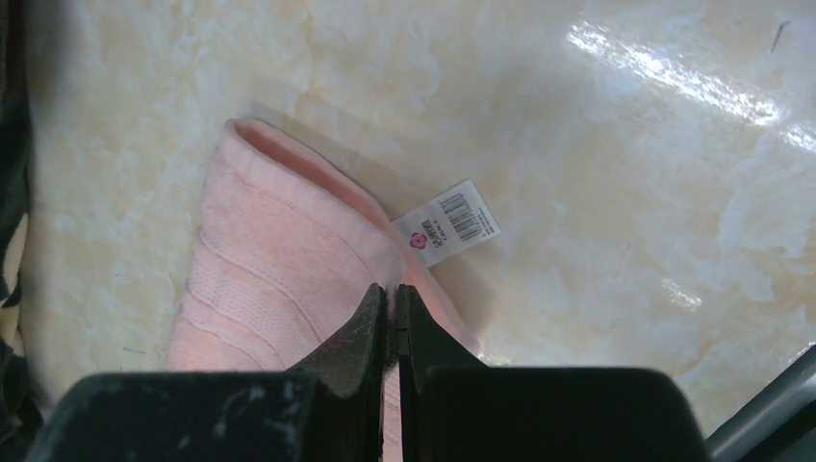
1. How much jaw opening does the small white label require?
approx. 1.2 in
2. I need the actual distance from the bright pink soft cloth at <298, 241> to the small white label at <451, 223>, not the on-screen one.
approx. 3.0 in
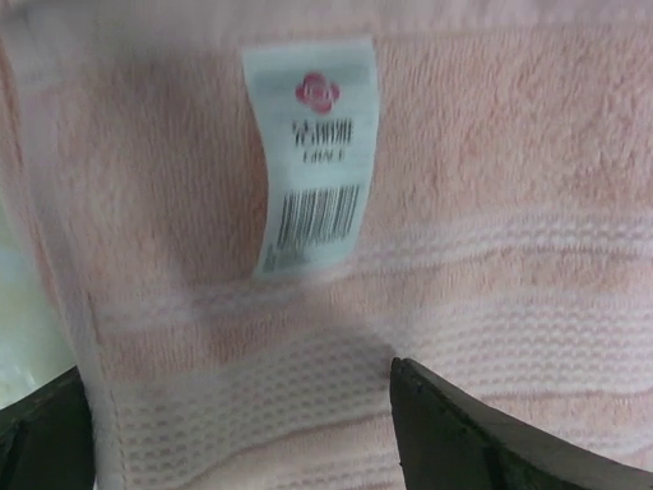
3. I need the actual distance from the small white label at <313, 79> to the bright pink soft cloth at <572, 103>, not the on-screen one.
approx. 2.7 in
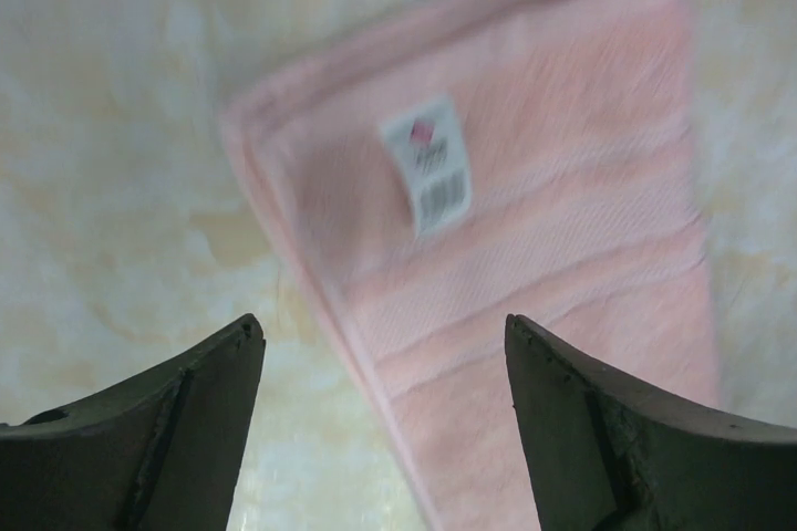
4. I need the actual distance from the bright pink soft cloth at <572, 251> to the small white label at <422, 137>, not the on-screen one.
approx. 3.8 in
